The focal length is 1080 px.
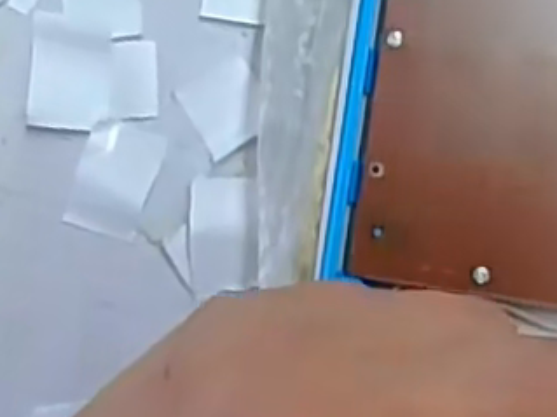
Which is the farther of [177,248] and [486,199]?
[177,248]

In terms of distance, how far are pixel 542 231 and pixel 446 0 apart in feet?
0.177

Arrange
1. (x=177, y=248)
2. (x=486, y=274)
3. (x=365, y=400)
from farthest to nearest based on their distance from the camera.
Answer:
1. (x=177, y=248)
2. (x=486, y=274)
3. (x=365, y=400)

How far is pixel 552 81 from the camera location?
0.755 feet

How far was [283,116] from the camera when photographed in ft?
0.807

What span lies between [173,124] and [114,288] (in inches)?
1.78

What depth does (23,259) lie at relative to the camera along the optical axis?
0.284 meters

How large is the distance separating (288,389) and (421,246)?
0.205 feet

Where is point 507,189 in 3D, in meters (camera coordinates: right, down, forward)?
(0.049, -0.004, 0.232)

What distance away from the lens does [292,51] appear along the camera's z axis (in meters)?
0.245

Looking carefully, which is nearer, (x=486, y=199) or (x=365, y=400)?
(x=365, y=400)

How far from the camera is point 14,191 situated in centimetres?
28.3

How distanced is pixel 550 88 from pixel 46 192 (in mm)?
132

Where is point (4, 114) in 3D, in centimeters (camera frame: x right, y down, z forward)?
(-7.2, -2.5, 28.2)

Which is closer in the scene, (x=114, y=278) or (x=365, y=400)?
(x=365, y=400)

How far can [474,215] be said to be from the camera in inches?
9.14

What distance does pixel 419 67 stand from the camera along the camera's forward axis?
23.2cm

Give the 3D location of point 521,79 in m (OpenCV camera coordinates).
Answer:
(0.053, -0.028, 0.231)

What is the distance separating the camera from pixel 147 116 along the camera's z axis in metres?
0.277

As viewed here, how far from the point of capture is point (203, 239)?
0.271 meters

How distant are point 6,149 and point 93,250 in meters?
0.035

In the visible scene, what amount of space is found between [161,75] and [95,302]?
6.1cm

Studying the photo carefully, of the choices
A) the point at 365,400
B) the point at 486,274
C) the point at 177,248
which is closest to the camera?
the point at 365,400
